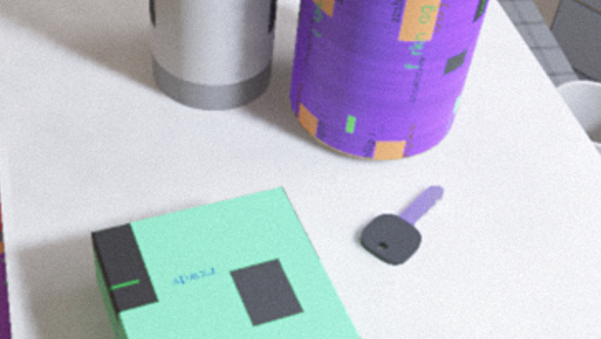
am i right that the spot at [283, 37] is further from camera than the spot at [365, 138]
Return JSON. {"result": true}
am i right that the spot at [596, 119] is further from camera than the key at [399, 230]
Return JSON. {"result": true}
am i right that the spot at [14, 139] is further from camera than the spot at [101, 285]
Return JSON. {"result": true}
In this picture, how far from the camera is the spot at [403, 22]? (Unit: centimetres) Return JSON. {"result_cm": 32.6}
Determine the distance from the spot at [101, 285] to the key at [399, 230]. (Unit: centimetres) Return JSON. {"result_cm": 11.6}
Distance from the spot at [120, 204] to the spot at [14, 139]? (Unit: centimetres) Return JSON. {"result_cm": 5.7}
What's the camera depth reading for the spot at [120, 204]? (Unit: centimetres) Return JSON. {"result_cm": 35.4}
